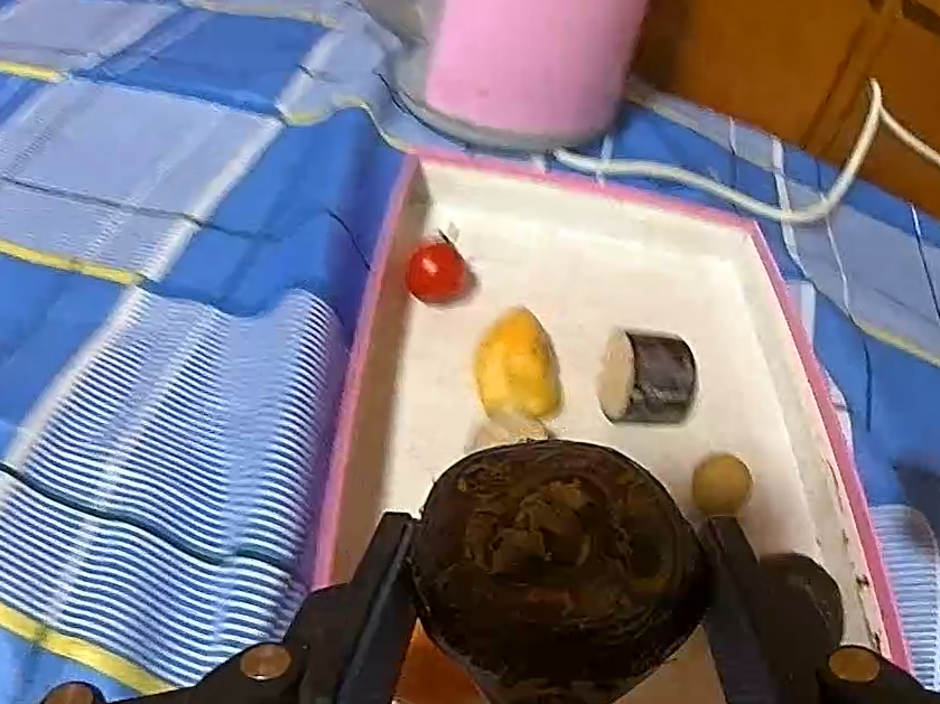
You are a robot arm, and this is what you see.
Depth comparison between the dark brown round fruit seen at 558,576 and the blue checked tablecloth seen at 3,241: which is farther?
blue checked tablecloth
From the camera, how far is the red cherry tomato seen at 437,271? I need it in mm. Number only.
278
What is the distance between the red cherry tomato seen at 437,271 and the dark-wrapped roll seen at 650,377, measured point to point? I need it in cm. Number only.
9.7
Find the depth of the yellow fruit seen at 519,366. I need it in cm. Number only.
24.9
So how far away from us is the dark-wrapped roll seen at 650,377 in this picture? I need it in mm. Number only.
251
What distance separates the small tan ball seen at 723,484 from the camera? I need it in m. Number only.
0.243
